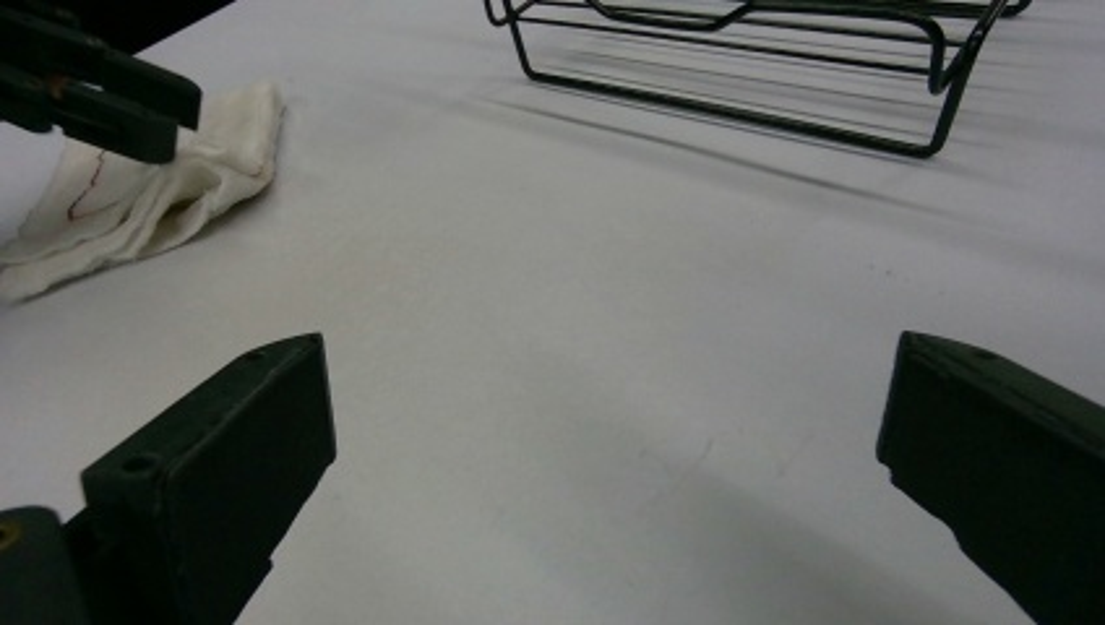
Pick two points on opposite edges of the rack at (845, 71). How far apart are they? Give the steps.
True size ≈ 19.3 cm
Opposite edges: (532, 79), (968, 79)
Apparent size = 968 - 532 = 436 px
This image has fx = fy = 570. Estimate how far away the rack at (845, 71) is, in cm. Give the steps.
Depth = focal length · true size / apparent size = 570 · 19.3 / 436 = 25.2 cm
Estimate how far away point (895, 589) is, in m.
0.12
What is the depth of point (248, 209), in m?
0.28
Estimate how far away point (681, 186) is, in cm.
22.1
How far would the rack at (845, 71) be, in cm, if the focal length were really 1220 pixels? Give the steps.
Depth = focal length · true size / apparent size = 1220 · 19.3 / 436 = 54.0 cm
